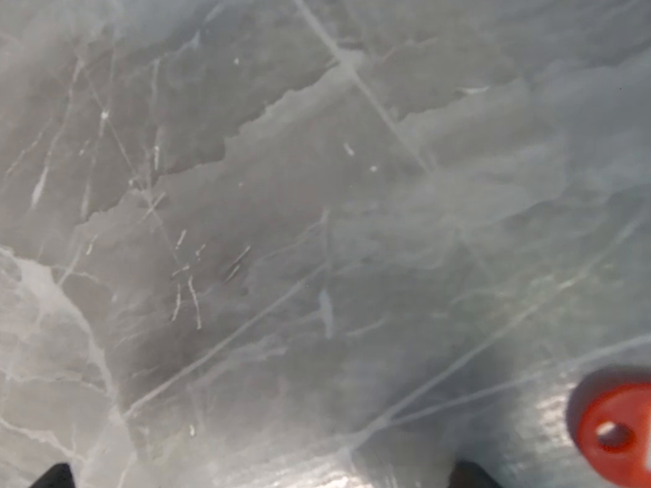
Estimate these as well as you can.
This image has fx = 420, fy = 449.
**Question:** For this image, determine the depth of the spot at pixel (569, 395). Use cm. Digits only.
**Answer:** 9.8

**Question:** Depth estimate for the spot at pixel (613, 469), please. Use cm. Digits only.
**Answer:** 9.7

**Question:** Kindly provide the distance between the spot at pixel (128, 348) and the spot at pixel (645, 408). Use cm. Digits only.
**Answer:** 11.9

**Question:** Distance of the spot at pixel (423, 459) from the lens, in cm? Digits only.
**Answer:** 10.3

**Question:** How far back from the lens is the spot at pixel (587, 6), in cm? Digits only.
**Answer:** 8.9

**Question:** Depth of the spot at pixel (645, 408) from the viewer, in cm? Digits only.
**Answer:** 9.4

